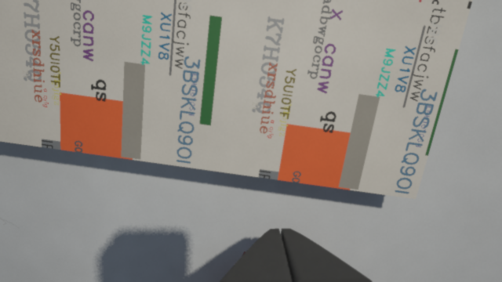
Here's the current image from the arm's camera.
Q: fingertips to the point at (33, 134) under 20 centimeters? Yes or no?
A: yes
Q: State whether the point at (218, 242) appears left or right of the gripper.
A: left
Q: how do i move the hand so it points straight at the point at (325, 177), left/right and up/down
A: 2.1 centimeters to the right, then 2.5 centimeters up
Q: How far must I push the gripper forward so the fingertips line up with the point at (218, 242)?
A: 3.9 centimeters
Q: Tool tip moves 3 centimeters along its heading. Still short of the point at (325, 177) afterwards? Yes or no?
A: no
